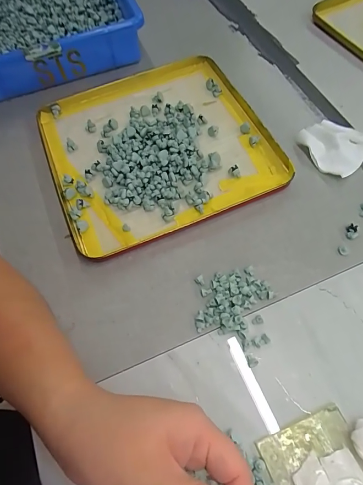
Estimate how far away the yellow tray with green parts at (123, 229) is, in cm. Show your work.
Opposite edges: (63, 213), (272, 135)
Real size ≈ 26.4 cm
Size in the image = √((272 - 63)² + (213 - 135)²) = 223 px
Focal length ≈ 350 px
Distance = focal length × real size / size in the image = 350 × 26.4 / 223 = 41.4 cm
